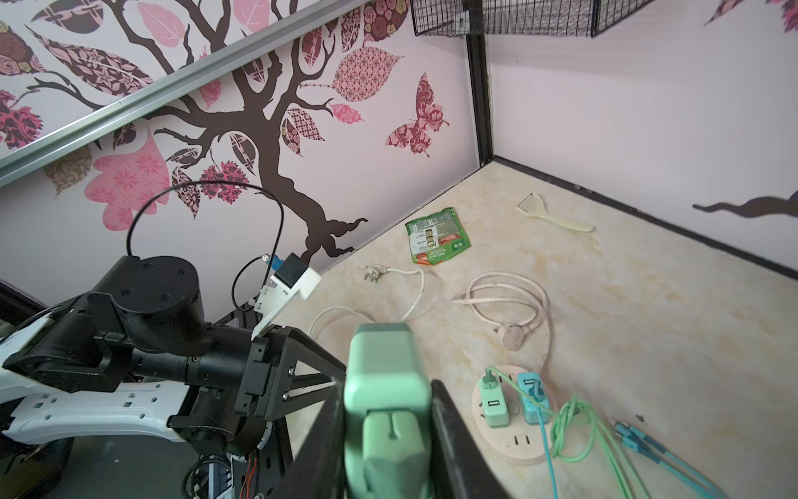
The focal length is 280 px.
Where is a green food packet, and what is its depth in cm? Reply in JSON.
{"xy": [439, 240], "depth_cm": 62.7}
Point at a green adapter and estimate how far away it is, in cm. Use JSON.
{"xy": [386, 390], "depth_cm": 7.8}
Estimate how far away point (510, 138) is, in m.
0.744
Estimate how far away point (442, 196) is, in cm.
74.9
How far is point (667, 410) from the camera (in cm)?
32.7
